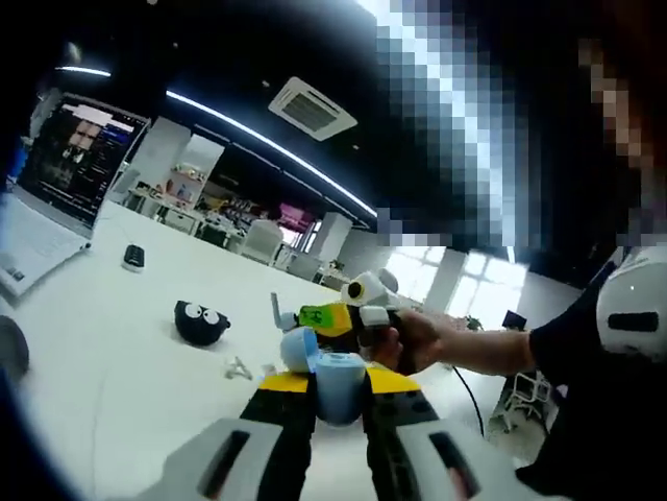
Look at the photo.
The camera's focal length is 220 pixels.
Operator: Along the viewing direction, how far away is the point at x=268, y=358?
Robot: 27.2 centimeters.
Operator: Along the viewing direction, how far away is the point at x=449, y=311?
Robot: 447.9 centimeters.
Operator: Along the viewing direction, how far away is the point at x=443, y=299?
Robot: 466.7 centimeters.
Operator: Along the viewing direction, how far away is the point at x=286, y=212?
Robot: 333.0 centimeters.
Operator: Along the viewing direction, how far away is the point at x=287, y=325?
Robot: 16.9 centimeters.
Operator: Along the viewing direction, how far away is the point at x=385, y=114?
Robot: 198.9 centimeters.
